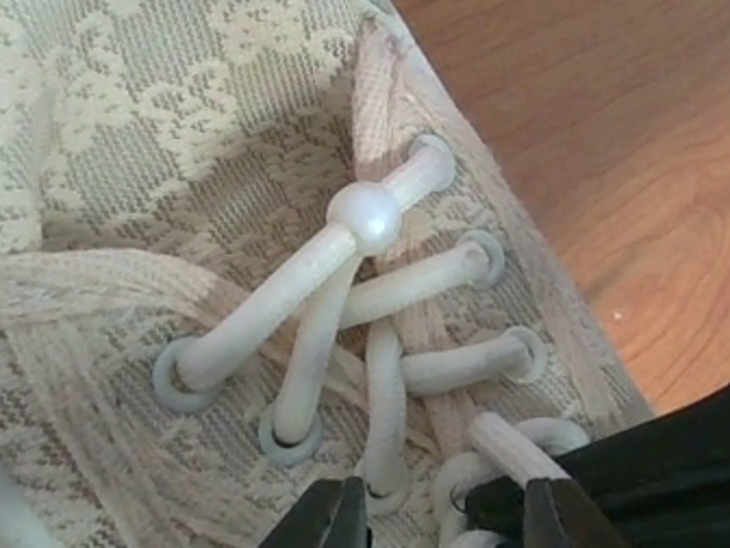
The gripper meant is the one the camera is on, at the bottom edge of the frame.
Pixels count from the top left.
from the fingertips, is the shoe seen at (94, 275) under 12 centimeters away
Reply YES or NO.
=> YES
